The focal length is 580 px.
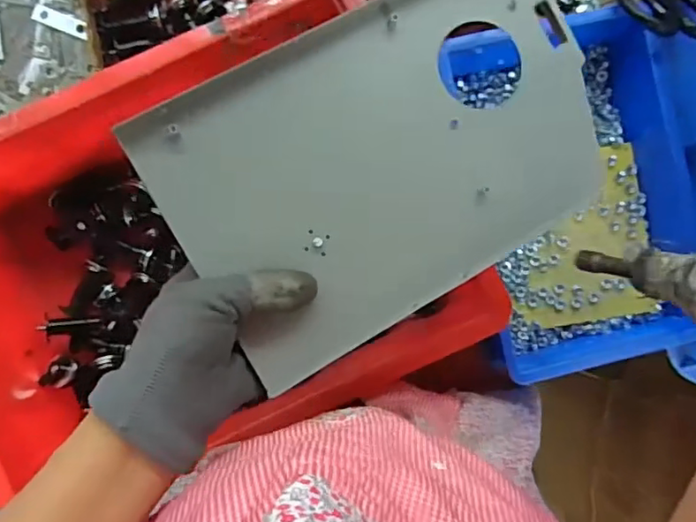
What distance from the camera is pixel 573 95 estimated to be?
35.7cm

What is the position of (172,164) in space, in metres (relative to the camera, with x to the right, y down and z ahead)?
(-0.097, -0.053, 0.321)

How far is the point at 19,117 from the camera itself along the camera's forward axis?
43.4 centimetres

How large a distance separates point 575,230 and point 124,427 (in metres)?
0.437

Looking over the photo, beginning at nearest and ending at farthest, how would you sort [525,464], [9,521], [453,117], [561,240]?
[9,521] → [453,117] → [525,464] → [561,240]

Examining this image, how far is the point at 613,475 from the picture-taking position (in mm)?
876

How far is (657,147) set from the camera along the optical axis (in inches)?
20.62

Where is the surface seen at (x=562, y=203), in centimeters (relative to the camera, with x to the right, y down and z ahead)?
(13.2, -3.5, 35.5)

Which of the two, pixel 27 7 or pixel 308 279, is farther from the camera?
pixel 27 7

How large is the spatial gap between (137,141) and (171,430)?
153mm

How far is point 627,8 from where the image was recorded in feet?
1.625

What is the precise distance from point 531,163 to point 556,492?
2.678ft

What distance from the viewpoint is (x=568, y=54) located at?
359mm

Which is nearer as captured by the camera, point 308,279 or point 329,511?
point 329,511

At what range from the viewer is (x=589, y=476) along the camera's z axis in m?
0.915

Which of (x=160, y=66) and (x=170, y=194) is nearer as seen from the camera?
(x=170, y=194)

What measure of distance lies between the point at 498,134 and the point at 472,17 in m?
0.074

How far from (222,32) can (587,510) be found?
0.887 metres

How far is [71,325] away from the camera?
540 millimetres

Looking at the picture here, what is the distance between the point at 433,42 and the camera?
0.349m

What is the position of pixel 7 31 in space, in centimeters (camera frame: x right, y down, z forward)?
(-32.2, -21.7, 55.5)

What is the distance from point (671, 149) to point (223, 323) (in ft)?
1.411

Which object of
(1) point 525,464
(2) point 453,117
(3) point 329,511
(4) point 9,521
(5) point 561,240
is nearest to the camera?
(3) point 329,511
